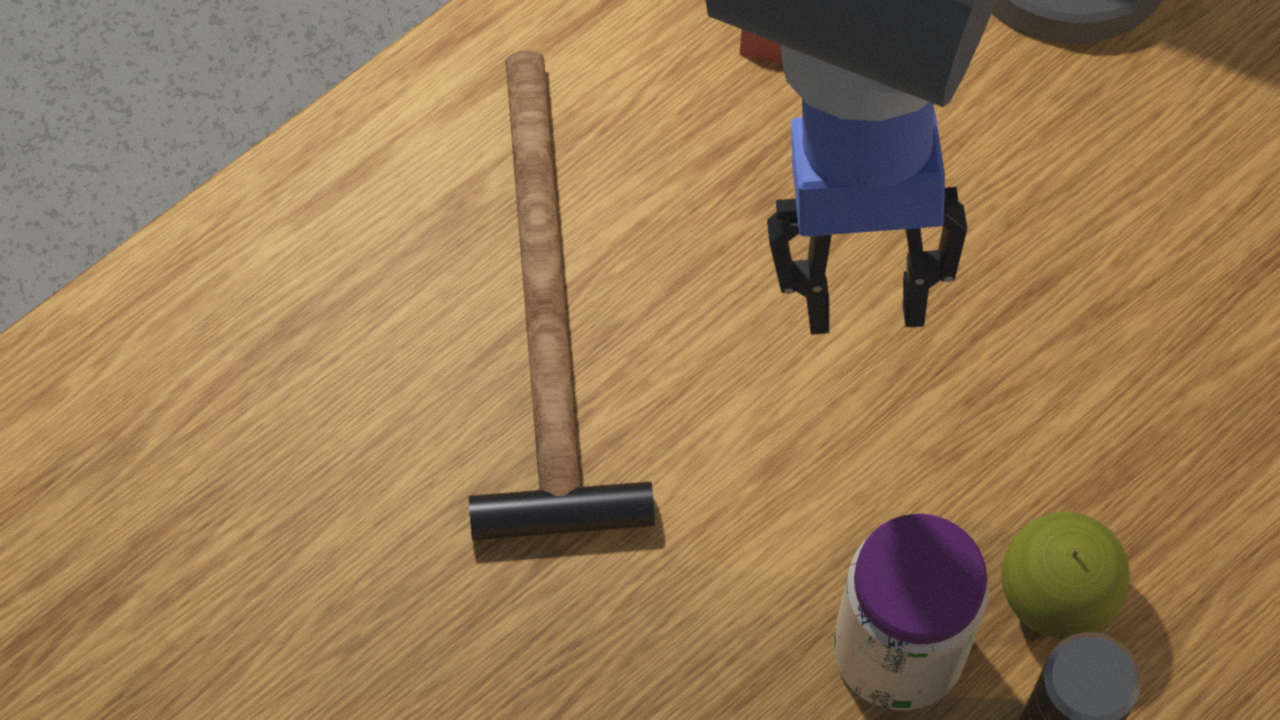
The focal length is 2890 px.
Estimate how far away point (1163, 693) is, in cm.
170.7
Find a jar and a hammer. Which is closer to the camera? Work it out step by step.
Jar: pixel (910, 611), depth ≈ 158.3 cm
Hammer: pixel (548, 348), depth ≈ 176.3 cm
Depths: 158.3 < 176.3
Closer to the camera: jar
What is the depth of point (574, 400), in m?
1.778
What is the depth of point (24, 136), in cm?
257.8
